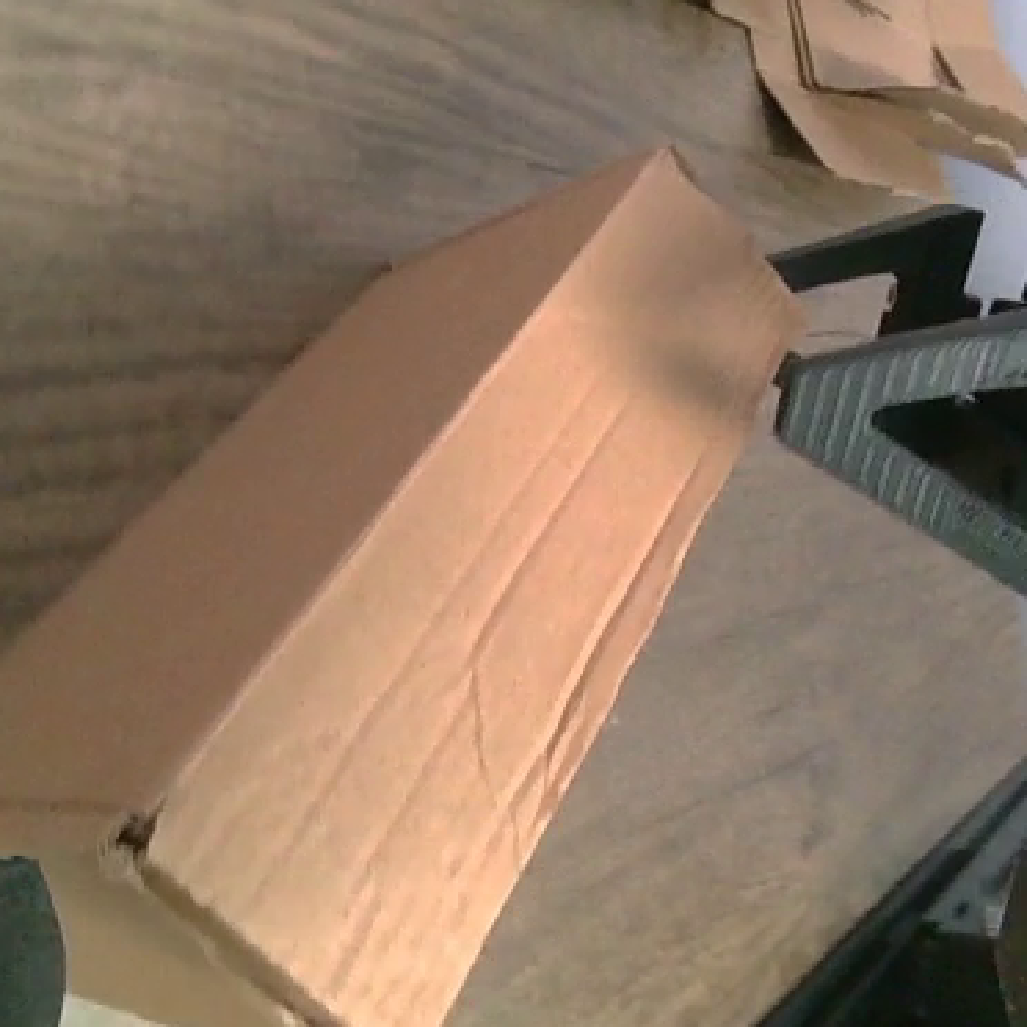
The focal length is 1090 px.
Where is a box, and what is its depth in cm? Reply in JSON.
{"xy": [288, 735], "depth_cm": 13.6}
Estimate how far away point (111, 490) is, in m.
0.22
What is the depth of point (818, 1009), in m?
0.41
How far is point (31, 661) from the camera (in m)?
0.19
